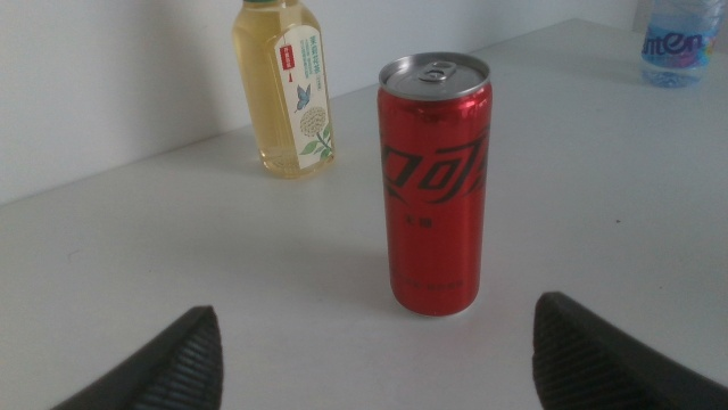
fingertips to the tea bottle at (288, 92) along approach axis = 322 mm
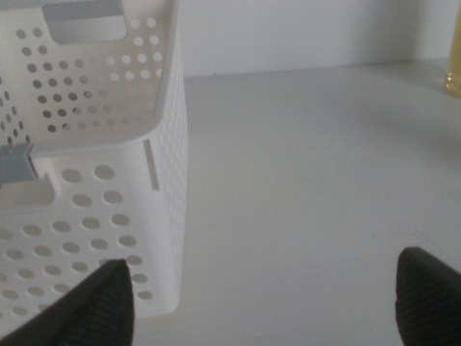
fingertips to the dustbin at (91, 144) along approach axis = 85 mm
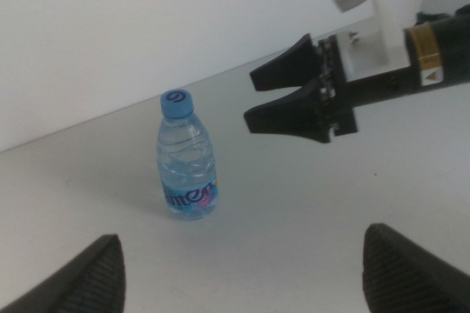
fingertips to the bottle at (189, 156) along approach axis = 285 mm
